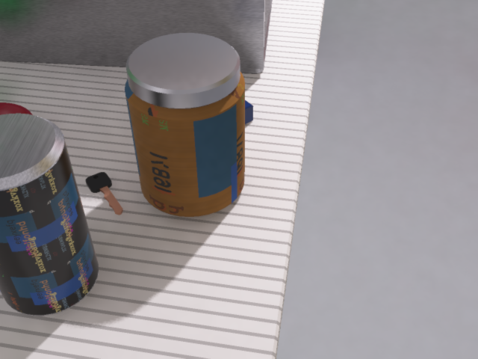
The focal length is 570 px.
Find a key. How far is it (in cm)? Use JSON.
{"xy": [103, 186], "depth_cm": 46.2}
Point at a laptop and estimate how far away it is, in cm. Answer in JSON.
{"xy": [126, 28], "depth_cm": 55.7}
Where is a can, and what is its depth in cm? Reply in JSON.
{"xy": [41, 221], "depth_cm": 32.0}
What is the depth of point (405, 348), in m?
1.18
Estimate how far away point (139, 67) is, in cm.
38.1
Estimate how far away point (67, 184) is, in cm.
32.8
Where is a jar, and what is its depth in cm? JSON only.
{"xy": [187, 123], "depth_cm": 37.3}
